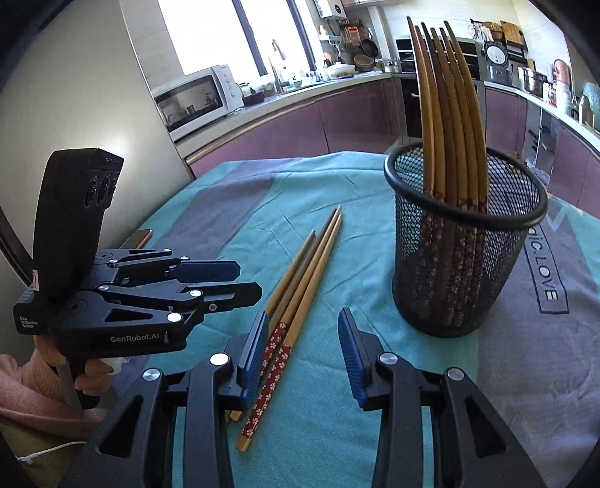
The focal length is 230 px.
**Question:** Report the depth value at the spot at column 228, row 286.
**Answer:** 14.3 cm

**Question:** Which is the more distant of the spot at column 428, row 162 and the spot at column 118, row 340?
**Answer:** the spot at column 428, row 162

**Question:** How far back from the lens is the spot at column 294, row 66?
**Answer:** 140.3 cm

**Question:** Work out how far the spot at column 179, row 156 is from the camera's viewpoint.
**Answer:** 47.8 cm

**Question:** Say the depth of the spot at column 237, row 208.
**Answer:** 30.7 cm

